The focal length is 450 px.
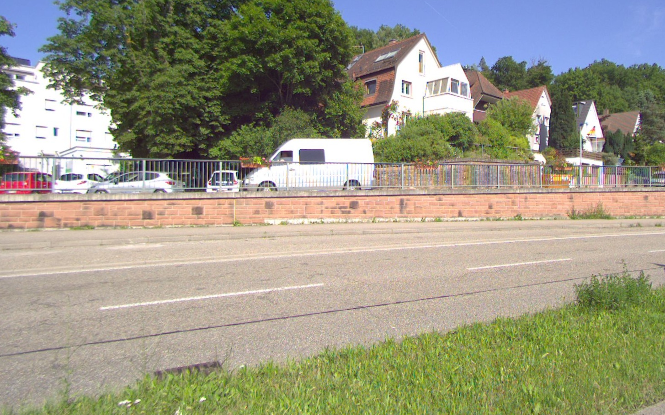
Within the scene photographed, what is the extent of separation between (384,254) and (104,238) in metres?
6.81

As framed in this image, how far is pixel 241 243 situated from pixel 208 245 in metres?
0.78

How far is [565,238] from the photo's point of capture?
1228 cm

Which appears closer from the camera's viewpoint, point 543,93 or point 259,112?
point 259,112

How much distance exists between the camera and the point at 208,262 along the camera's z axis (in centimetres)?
841

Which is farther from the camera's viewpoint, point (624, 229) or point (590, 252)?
point (624, 229)

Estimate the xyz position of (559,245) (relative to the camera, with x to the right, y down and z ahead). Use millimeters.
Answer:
(5651, 925, 10856)

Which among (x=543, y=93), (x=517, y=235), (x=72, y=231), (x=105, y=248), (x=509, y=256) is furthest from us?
(x=543, y=93)

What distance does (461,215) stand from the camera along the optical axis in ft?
60.1

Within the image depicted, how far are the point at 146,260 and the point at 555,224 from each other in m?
13.6

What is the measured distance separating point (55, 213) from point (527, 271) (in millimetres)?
12478

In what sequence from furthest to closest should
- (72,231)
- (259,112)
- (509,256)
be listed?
1. (259,112)
2. (72,231)
3. (509,256)

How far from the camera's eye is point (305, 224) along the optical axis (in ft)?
46.1

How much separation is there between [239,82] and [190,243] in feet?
61.6

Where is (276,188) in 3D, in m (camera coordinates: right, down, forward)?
(-1.93, -0.63, 15.79)

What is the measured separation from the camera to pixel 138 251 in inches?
381

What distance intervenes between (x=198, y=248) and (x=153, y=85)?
64.8 feet

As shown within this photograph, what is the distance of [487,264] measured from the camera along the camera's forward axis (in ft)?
27.0

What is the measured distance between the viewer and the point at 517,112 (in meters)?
33.9

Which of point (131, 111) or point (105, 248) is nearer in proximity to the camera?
point (105, 248)

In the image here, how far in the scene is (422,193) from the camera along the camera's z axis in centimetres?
1779

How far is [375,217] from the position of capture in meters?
17.1

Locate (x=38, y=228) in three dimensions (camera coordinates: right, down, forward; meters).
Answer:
(-7.61, 0.52, 12.32)
